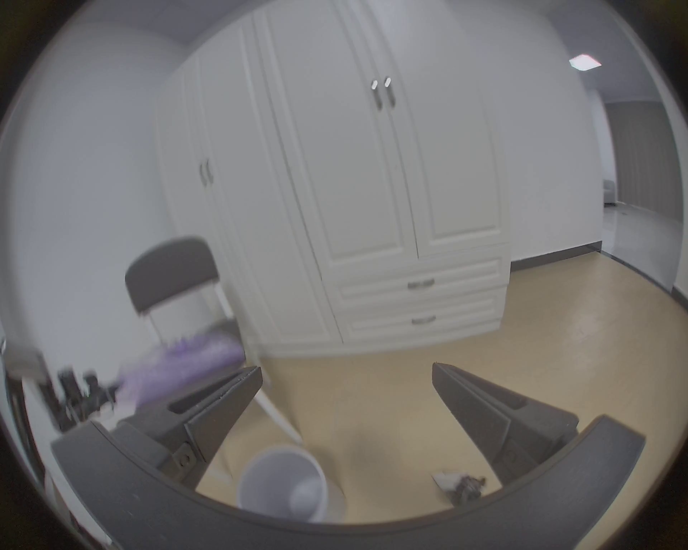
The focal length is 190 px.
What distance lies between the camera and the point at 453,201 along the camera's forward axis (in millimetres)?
574

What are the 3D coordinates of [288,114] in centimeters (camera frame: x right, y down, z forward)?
(-20.4, -58.9, 53.1)

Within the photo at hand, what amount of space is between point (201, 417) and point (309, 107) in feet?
2.626

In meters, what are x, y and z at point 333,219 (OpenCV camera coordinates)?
(-0.039, -0.208, 0.674)

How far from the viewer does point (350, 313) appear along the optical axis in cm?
82.6

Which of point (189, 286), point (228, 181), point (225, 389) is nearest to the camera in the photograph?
point (225, 389)

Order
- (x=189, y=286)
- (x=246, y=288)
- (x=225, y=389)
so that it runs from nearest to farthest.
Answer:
(x=225, y=389) < (x=189, y=286) < (x=246, y=288)

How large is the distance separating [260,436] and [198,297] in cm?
101.3

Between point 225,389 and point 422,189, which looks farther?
point 422,189

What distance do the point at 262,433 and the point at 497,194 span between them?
1309 mm

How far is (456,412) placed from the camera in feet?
0.212

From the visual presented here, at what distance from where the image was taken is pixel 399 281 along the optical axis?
2.364 feet

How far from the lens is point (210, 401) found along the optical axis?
5.0 cm

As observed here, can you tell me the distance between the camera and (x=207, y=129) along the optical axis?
57.5cm

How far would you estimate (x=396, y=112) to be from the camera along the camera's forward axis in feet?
1.588

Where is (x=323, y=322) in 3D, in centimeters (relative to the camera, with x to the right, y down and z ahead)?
(-10.1, 22.5, 87.4)

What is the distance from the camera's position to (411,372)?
722 millimetres

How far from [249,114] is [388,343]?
119.1 centimetres

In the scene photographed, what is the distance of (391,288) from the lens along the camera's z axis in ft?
2.421

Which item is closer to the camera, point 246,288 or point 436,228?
point 436,228

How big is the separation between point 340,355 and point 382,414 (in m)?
0.407

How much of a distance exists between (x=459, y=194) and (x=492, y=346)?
677 millimetres
